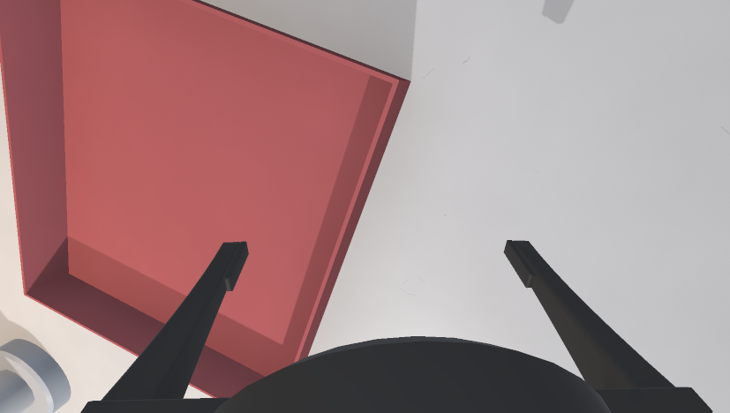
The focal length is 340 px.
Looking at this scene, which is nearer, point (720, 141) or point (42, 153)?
point (720, 141)

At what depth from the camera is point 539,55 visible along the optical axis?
155 mm

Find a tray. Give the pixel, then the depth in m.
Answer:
(184, 168), 0.227 m

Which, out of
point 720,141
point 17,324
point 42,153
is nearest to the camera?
point 720,141

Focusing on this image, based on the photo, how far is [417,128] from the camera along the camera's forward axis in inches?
7.12

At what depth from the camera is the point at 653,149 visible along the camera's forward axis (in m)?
0.155

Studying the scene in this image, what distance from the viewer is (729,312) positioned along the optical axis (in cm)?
16.9

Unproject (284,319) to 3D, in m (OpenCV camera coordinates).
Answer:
(-0.059, 0.083, 0.247)

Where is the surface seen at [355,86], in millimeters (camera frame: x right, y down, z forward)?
(-5, -64, 179)

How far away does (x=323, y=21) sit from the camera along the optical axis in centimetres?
17.6

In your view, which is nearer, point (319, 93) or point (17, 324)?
point (319, 93)

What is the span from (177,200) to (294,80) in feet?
0.406

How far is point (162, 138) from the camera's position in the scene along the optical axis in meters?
0.224

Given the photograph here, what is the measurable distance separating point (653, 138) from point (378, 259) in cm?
15.2

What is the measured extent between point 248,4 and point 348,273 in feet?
0.548

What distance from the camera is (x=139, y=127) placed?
8.88 inches

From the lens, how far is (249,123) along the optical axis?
0.666 feet

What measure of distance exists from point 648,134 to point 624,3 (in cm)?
5.8
